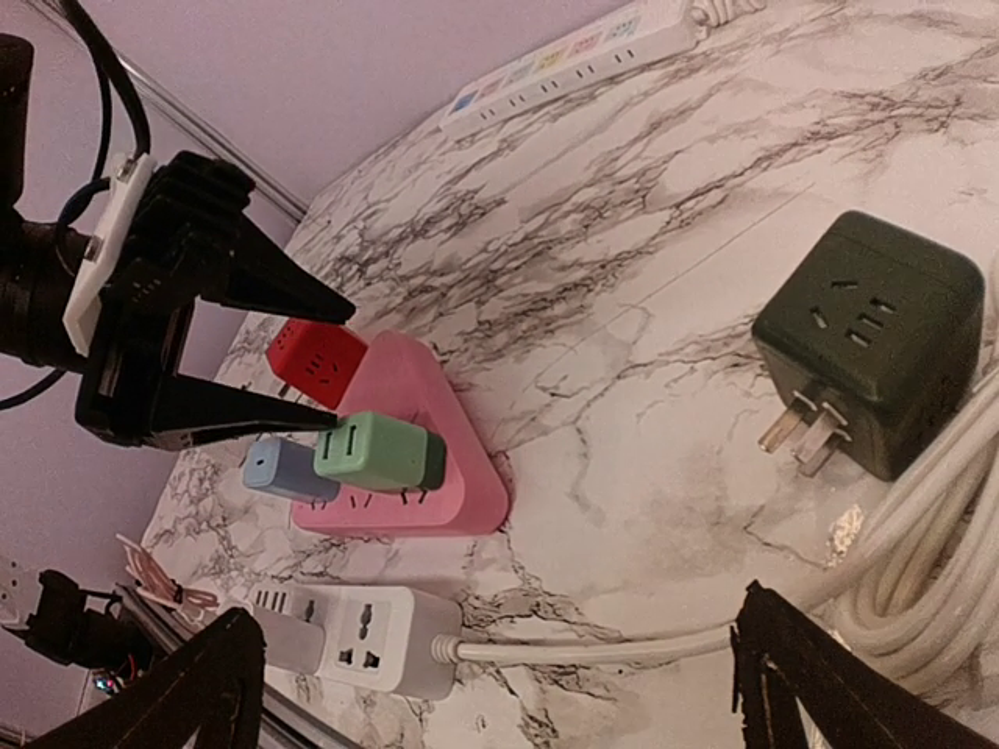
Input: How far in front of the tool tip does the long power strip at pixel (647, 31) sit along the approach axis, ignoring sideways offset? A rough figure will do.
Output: 384 millimeters
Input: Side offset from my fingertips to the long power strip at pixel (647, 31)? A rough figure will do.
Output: 130 millimeters right
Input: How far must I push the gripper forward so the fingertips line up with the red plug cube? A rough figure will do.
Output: 296 millimeters
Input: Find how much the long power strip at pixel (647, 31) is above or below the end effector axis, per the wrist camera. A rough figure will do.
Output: 174 millimeters up
